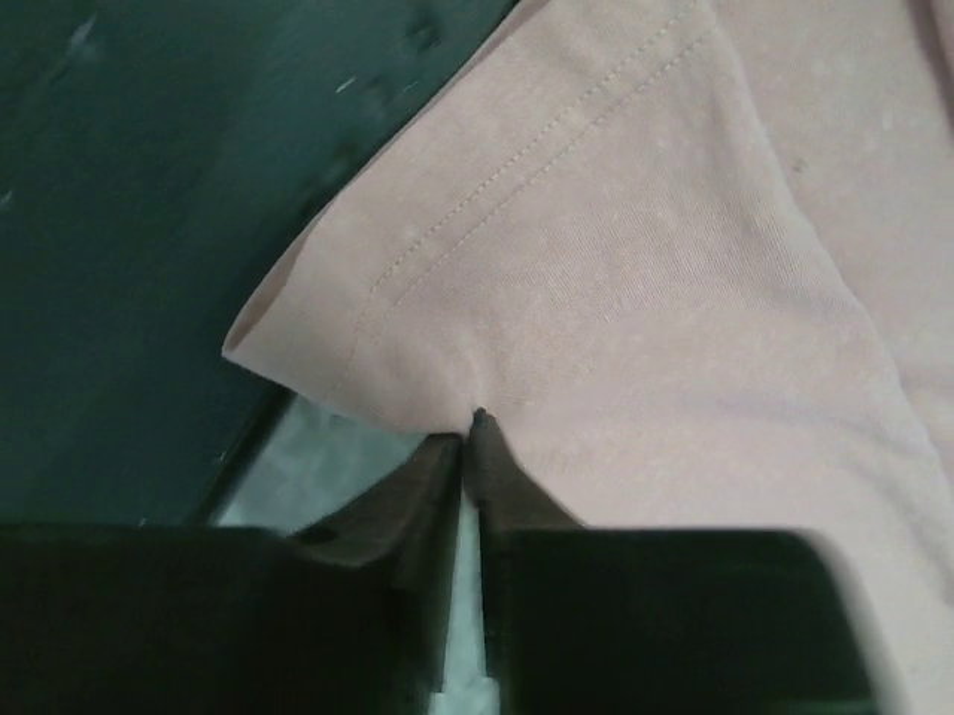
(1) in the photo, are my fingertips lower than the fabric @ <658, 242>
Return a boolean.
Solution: true
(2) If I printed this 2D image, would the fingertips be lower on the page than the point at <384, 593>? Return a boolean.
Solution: false
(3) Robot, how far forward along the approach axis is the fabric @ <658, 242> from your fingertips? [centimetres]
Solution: roughly 4.2 cm
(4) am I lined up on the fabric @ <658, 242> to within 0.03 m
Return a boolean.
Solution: false
